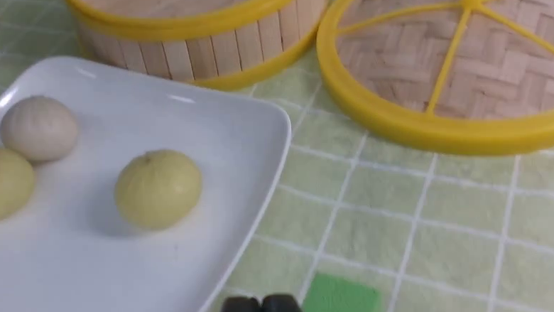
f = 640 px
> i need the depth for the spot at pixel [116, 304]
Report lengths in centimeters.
36.2
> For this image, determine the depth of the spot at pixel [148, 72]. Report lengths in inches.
19.3
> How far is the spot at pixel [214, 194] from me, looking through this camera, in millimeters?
421
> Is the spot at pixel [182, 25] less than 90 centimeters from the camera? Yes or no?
yes
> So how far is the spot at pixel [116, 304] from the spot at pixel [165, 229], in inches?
2.3
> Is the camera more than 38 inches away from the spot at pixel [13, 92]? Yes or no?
no
